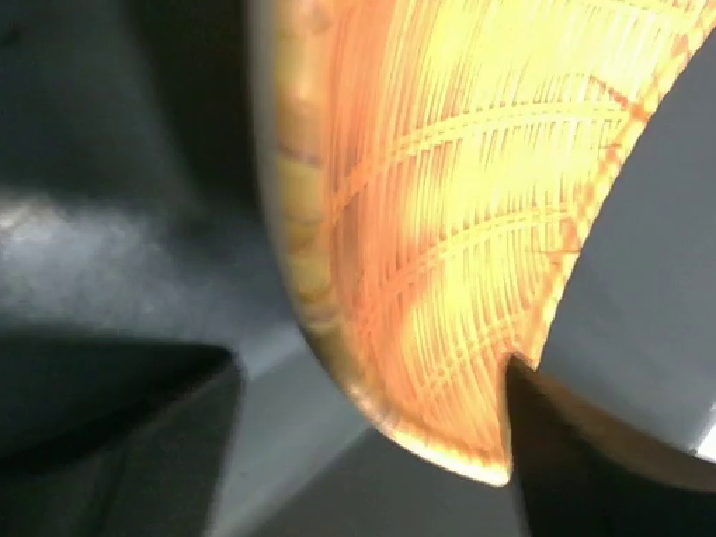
Point <211, 170> is how far from the camera?
Close to 10.8 centimeters.
Checking: how far is point <209, 232> from my camera right now?
I'd estimate 11.5 centimeters.
Tell me the distance from the viewpoint to point <62, 185>.
Depth: 8.7 centimeters.
What is the distance between point <212, 327> and point <209, 232>, measured point to point?
roughly 2.6 centimeters
So how far is point <614, 135> from point <215, 276>?
My estimate is 15.3 centimeters.
Point <145, 0> closer than 18 centimeters to the lens? (Y/N)
Y
What's the camera's distance to point <212, 327>?
Somewhere near 13.0 centimeters.
